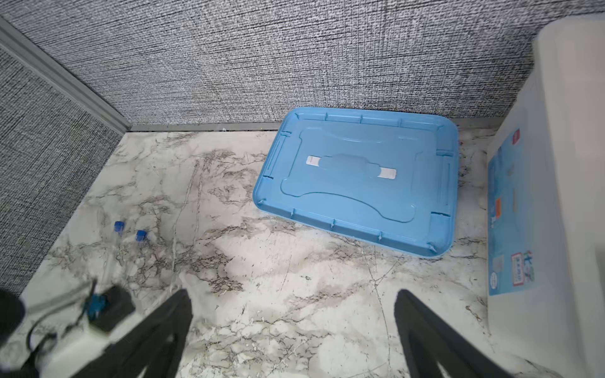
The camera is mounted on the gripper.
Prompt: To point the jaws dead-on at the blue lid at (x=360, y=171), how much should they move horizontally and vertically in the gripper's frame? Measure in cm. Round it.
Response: Shift 13 centimeters right and 7 centimeters down.

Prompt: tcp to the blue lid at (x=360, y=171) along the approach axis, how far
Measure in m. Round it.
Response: Still 0.29 meters.

